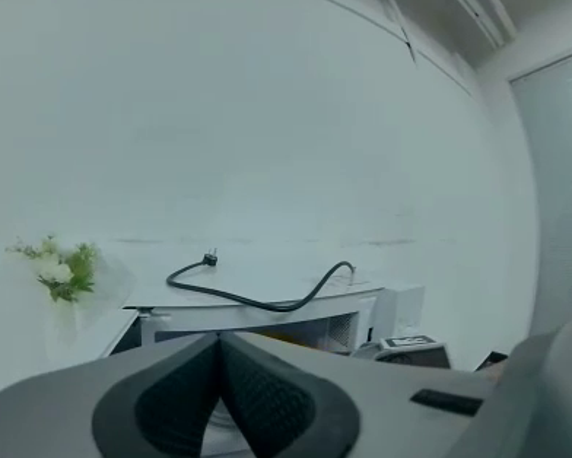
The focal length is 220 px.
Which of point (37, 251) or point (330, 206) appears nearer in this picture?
point (37, 251)

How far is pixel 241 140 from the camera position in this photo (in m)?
0.586

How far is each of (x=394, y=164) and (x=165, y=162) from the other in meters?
0.848

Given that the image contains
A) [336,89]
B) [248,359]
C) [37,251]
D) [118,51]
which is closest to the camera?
[248,359]

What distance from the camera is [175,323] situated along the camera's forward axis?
210mm

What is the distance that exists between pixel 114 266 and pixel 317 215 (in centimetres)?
58.2

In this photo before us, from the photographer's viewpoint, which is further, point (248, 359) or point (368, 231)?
point (368, 231)

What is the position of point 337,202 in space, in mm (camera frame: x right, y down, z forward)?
(168, -86, 727)

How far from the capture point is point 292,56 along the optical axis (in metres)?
0.692

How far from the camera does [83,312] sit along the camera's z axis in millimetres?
331

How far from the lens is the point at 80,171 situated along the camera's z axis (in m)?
0.385

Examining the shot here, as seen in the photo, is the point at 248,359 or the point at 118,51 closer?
the point at 248,359

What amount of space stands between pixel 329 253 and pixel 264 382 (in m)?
0.642

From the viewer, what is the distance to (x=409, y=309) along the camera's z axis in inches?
13.75

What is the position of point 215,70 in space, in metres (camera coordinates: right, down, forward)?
(-0.191, -0.490, 0.558)

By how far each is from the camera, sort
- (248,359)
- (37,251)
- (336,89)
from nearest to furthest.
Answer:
1. (248,359)
2. (37,251)
3. (336,89)

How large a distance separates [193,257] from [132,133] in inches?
14.61

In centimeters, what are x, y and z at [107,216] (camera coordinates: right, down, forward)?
(-42.7, -2.8, 41.8)

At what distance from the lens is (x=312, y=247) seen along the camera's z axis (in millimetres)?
674

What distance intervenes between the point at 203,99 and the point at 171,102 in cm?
9.3

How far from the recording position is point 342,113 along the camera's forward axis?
768mm

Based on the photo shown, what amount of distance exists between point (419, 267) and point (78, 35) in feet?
5.058

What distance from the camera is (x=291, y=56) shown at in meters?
0.689
